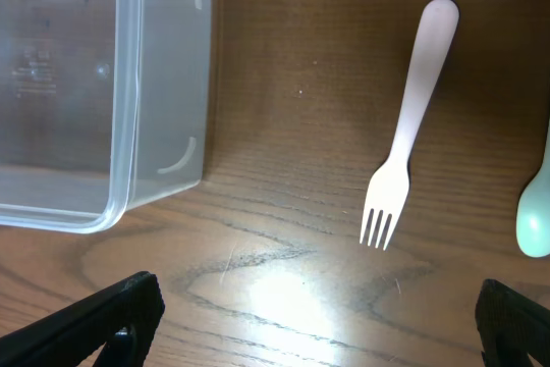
[request] Which piece, right or left, would the pale green spoon at (548, 208) land in if the picture were sliced top to bottom at a point between the pale pink plastic fork at (388, 190) and the pale green spoon at (548, 208)?
[reply] Right.
[request] As a shutter curtain closes across the frame starting from the left, which is hidden last, the pale green spoon at (548, 208) or the pale pink plastic fork at (388, 190)?
[reply] The pale green spoon.
[request] Which side should I shove the container at (100, 61) from, right or left, so it slides out of the frame across the more distant side edge?
[reply] Left.
